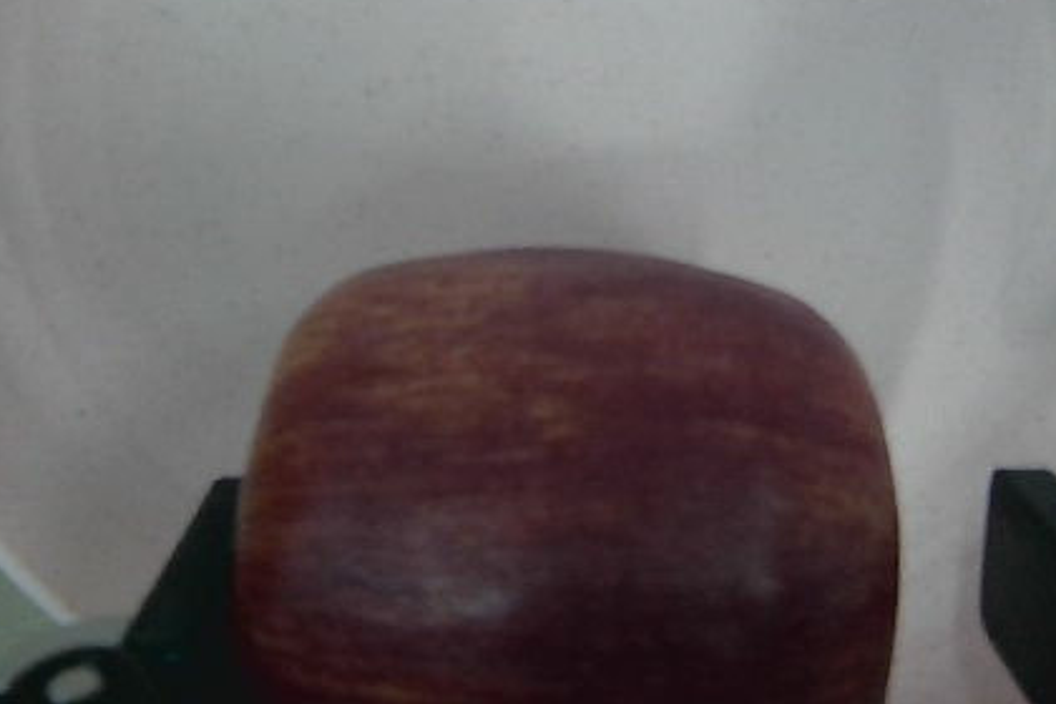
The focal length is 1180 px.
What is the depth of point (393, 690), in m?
0.101
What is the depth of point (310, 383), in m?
0.118
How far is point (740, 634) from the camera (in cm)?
10.3
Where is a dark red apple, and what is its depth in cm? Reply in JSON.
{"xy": [569, 511], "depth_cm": 10.4}
